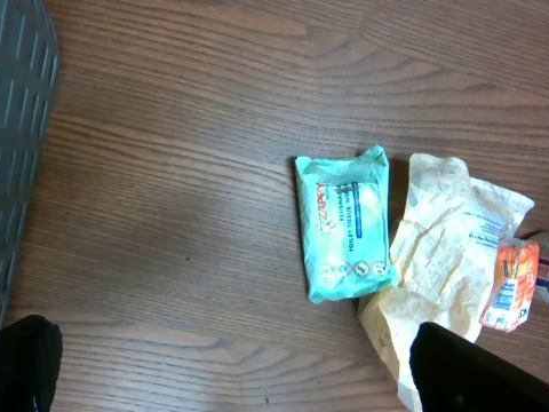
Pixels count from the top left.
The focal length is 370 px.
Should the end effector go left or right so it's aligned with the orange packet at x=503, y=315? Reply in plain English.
Hmm, right.
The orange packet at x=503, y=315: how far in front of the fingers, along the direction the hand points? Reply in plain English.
It's 17.0 cm.
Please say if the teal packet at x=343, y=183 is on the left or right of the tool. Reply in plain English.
Pretty sure it's right.
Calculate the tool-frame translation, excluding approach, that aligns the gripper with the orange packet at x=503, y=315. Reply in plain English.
You'd move 23.0 cm to the right and 14.8 cm down.
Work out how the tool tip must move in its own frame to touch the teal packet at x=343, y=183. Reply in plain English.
In gripper coordinates, the offset from the fingertips to the teal packet at x=343, y=183 is 9.1 cm to the right, 4.5 cm down and 21.3 cm forward.
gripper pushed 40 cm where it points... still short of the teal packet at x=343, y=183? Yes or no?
No
